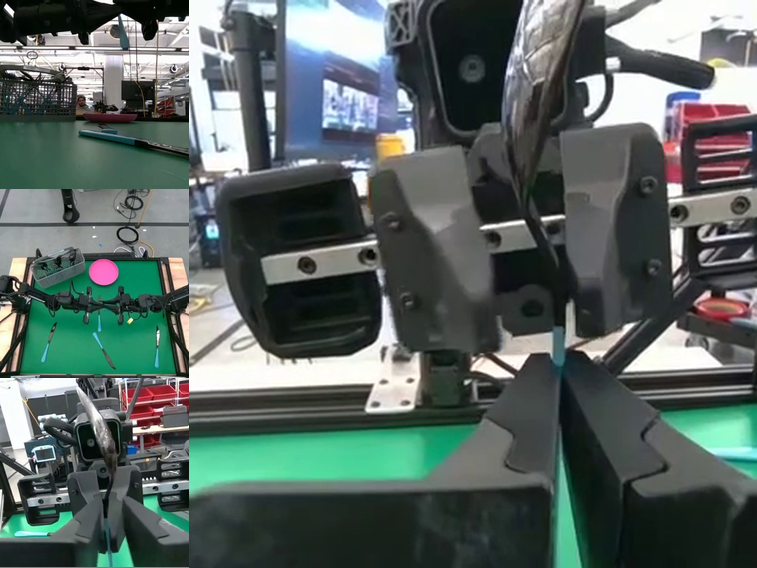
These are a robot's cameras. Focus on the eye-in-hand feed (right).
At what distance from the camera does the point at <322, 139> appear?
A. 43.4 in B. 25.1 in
A
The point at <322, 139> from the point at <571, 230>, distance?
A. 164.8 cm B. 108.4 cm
B
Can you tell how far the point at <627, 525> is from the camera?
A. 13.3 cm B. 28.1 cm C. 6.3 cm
C
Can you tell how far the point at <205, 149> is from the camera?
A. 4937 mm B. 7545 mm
A
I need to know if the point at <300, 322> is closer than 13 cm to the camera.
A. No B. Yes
A
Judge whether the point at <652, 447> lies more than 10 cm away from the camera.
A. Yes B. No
B
